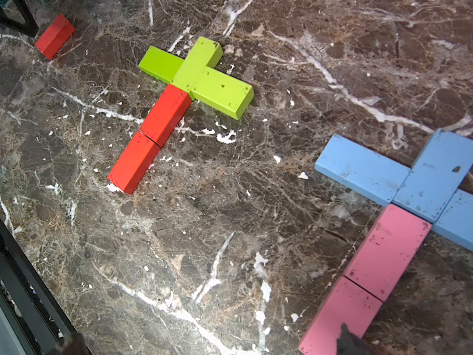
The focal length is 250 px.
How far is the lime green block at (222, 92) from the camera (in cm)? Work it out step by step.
Real size ≈ 3.4 cm
Opposite edges: (215, 108), (231, 76)
Size in the image = √((231 − 215)² + (108 − 76)²) = 36 px
Depth = focal length × real size ÷ size in the image = 250 × 3.4 ÷ 36 = 23.6 cm
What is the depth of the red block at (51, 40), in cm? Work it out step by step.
Real size ≈ 5.9 cm
Opposite edges: (42, 52), (68, 21)
Size in the image = √((68 − 42)² + (52 − 21)²) = 40 px
Depth = focal length × real size ÷ size in the image = 250 × 5.9 ÷ 40 = 36.9 cm
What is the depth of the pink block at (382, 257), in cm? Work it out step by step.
Real size ≈ 6.0 cm
Opposite edges: (363, 288), (411, 213)
Size in the image = √((411 − 363)² + (288 − 213)²) = 89 px
Depth = focal length × real size ÷ size in the image = 250 × 6.0 ÷ 89 = 16.9 cm
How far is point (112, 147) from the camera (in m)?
0.31
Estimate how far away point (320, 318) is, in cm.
18.1
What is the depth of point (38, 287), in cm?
29.8
